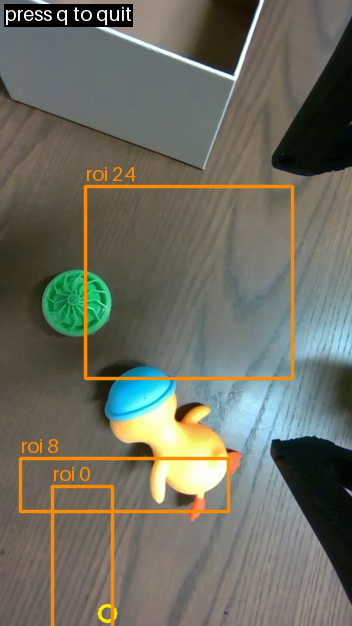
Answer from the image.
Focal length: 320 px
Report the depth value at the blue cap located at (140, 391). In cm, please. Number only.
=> 21.6
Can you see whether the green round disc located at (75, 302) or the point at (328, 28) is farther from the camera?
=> point at (328, 28)
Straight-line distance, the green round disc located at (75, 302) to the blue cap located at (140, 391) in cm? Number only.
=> 8.3
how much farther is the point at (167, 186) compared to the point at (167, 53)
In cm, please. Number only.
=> 9.7
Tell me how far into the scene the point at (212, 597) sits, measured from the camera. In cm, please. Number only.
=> 24.7
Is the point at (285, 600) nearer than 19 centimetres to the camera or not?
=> No
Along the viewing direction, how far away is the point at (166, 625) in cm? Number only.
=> 24.0
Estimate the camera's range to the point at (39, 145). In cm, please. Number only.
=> 28.1
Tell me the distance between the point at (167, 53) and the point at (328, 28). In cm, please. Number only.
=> 26.7
